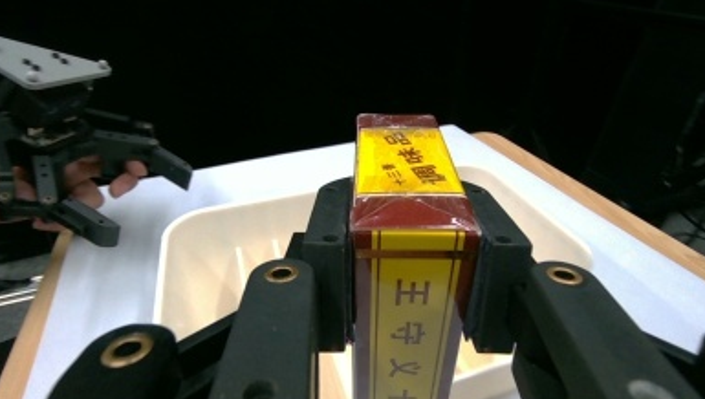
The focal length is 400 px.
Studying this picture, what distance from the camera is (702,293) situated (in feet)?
1.001

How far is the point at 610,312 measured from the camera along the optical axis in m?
0.061

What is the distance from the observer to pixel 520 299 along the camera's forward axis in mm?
73

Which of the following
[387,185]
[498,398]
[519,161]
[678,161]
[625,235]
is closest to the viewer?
[387,185]

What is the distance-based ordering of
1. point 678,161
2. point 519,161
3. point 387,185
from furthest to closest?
point 678,161, point 519,161, point 387,185

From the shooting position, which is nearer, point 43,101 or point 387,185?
point 387,185

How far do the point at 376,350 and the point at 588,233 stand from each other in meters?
0.357

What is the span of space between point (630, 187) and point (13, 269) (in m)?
2.130

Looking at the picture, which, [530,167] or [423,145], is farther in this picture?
[530,167]

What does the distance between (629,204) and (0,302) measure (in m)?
2.083

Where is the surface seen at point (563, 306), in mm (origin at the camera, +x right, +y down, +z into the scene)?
(34, 17, 62)

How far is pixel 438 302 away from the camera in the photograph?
0.272 feet

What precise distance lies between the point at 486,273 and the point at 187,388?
5.5 centimetres

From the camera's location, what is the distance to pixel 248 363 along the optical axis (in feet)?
0.168

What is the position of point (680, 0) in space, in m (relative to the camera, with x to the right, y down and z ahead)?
(0.921, -0.559, 1.079)

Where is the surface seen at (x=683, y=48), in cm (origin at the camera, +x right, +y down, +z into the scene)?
(96.5, -44.0, 111.6)

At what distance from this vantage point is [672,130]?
1223 mm

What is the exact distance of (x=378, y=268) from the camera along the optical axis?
3.08 inches

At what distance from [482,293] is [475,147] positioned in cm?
47.6

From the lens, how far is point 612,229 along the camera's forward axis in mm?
375

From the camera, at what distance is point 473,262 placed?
0.255 feet

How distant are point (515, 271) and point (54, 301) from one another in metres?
0.369
